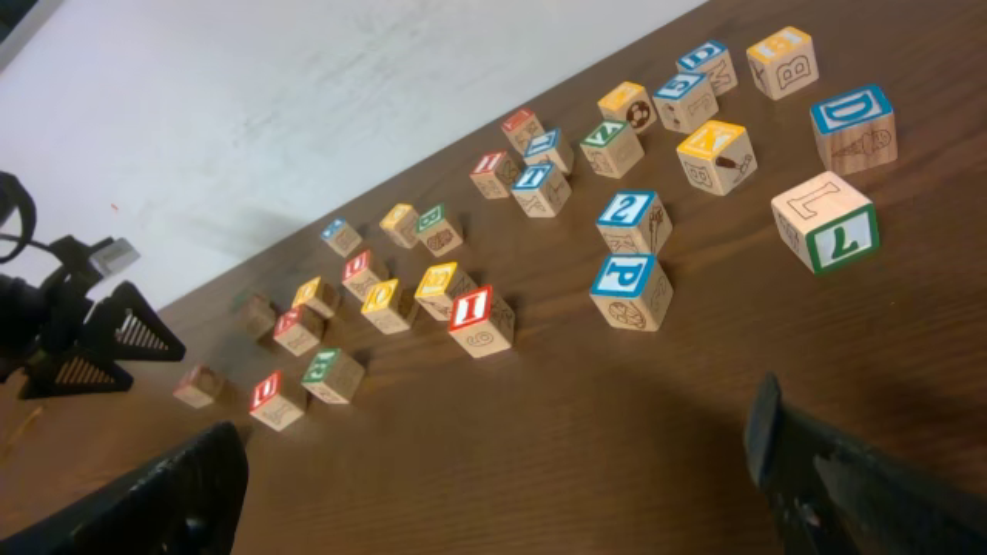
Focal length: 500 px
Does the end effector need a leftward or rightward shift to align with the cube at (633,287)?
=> Right
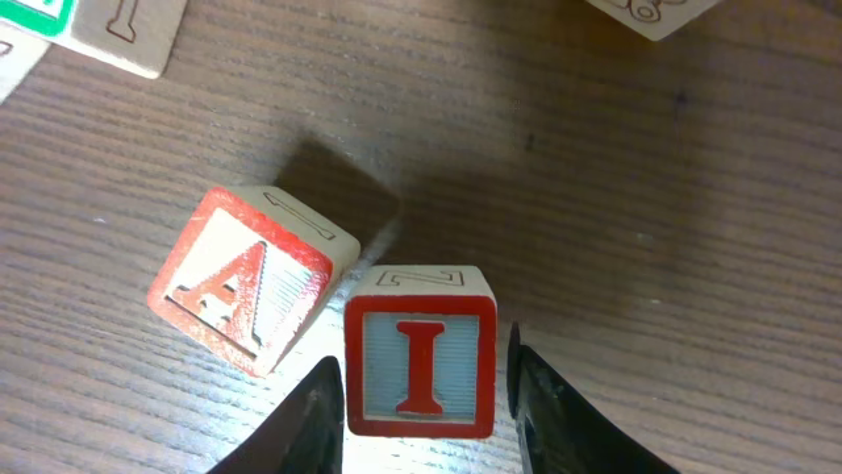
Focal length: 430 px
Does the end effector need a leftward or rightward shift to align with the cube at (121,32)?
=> Left
